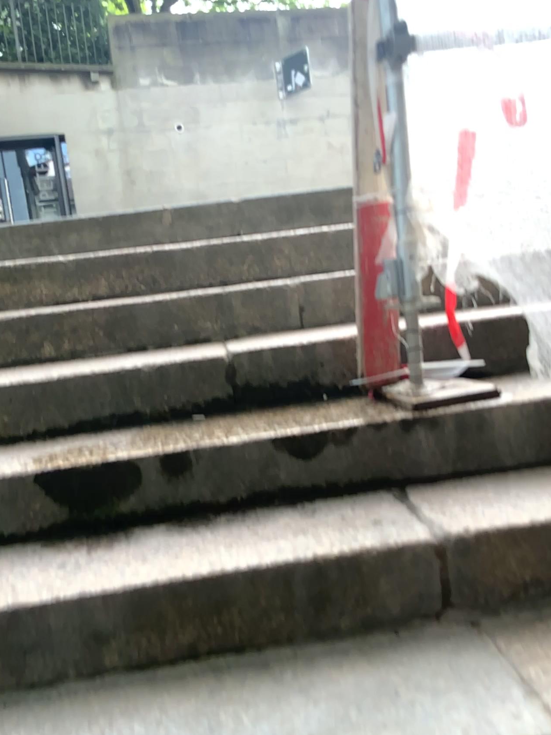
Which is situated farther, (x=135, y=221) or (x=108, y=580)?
(x=135, y=221)

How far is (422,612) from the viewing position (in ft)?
4.53

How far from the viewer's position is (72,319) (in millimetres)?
2148

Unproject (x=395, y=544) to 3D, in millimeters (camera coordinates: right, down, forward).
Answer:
(236, 346, 1359)

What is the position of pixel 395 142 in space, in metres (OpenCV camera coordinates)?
(0.31, -0.58, 1.77)

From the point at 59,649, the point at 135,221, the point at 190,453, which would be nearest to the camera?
the point at 59,649

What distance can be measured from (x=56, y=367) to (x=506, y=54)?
135 cm

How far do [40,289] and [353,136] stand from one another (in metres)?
1.15

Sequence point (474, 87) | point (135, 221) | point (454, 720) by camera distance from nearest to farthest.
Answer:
point (454, 720) < point (474, 87) < point (135, 221)

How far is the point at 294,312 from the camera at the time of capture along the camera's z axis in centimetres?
221

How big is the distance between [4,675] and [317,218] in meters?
1.90

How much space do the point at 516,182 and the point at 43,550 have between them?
1.22m

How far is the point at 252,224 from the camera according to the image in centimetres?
259

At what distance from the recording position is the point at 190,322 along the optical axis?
2142mm

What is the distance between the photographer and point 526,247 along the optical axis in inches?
53.2

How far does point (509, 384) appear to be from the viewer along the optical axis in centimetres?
184

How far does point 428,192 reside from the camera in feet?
5.59

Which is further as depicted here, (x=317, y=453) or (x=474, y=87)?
(x=317, y=453)

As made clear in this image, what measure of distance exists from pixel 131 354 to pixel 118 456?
401mm

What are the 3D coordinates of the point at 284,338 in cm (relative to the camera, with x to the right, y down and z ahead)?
(3, -8, 203)

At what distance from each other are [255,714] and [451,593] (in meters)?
0.48

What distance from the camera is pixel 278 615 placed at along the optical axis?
1.36 metres

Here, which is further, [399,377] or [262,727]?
[399,377]
